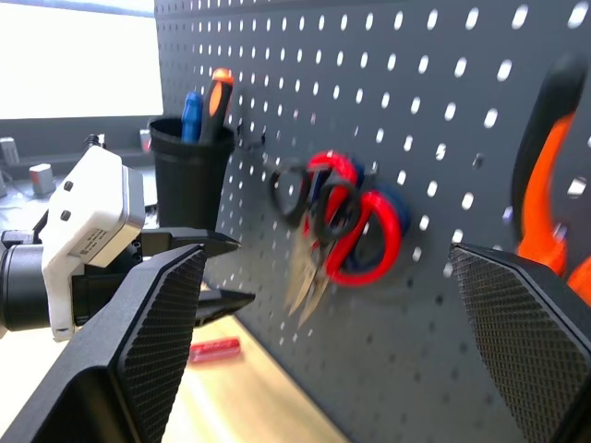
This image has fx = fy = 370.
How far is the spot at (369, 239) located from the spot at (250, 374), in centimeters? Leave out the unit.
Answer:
26
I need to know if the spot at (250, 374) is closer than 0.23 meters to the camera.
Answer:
no
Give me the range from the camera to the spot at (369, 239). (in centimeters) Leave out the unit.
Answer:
26
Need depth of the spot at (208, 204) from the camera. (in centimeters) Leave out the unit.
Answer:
35
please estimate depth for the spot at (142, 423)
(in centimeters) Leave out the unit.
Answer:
6
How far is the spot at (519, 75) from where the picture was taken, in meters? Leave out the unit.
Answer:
0.17
